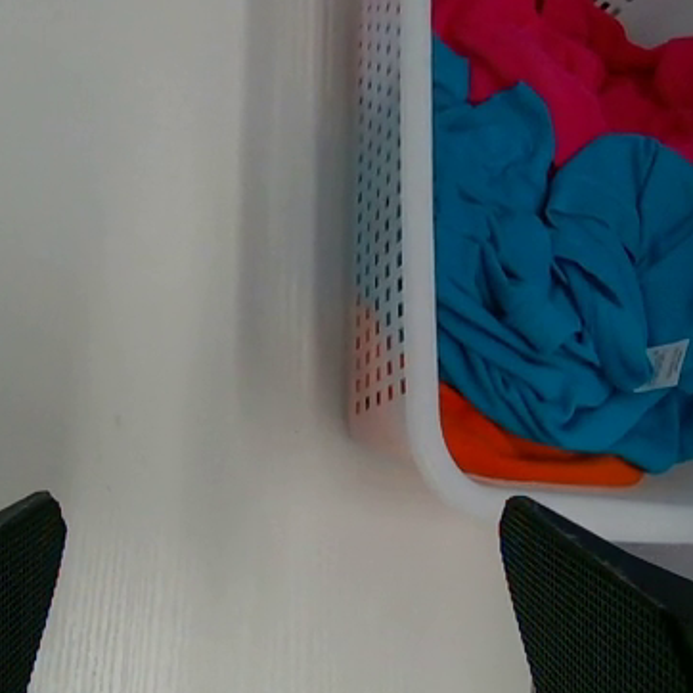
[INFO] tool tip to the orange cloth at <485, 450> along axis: 115 millimeters
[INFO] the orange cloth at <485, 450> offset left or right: right by 86 millimeters
